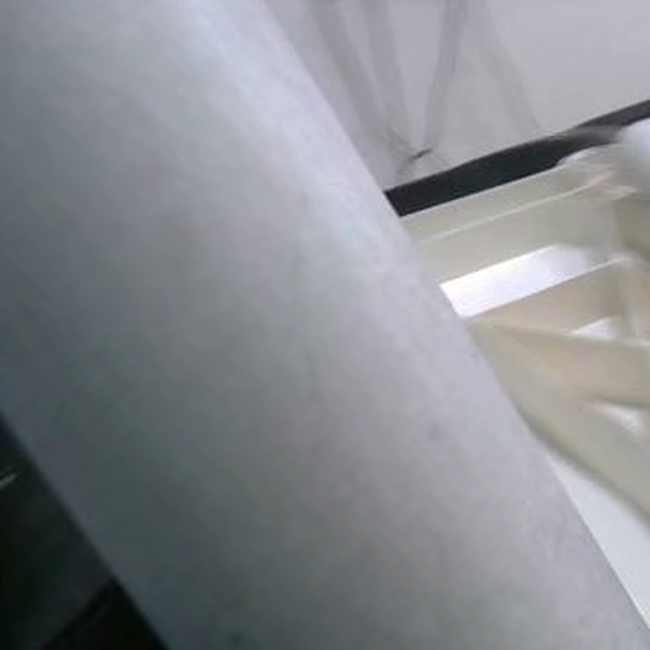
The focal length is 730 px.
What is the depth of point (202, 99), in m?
0.06
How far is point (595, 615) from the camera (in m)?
0.06
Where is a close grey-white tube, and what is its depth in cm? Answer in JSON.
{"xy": [111, 177], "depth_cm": 5.5}
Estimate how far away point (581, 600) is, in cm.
6.3
